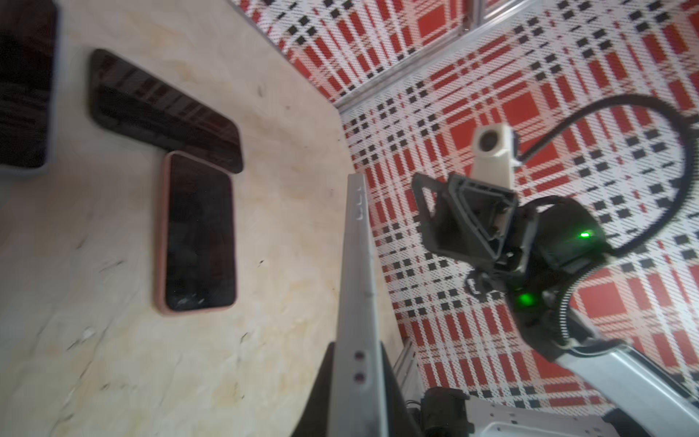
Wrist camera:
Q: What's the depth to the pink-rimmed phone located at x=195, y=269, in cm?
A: 23.0 cm
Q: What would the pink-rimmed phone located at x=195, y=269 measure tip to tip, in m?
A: 0.147 m
